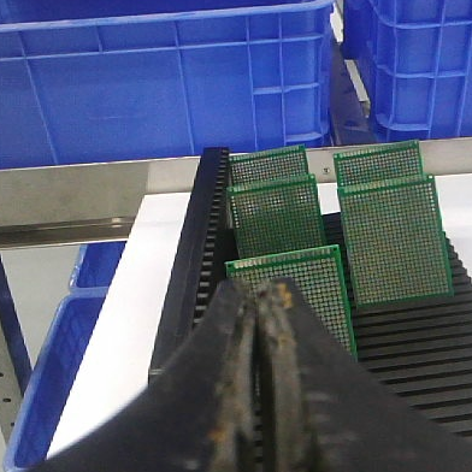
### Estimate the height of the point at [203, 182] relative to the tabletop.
9 cm

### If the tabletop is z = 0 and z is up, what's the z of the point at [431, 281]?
4 cm

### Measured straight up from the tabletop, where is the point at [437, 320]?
3 cm

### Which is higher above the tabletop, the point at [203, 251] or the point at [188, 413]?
The point at [188, 413]

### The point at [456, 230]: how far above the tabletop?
0 cm

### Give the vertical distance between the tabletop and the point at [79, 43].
16 cm

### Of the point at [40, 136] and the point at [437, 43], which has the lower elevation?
The point at [40, 136]

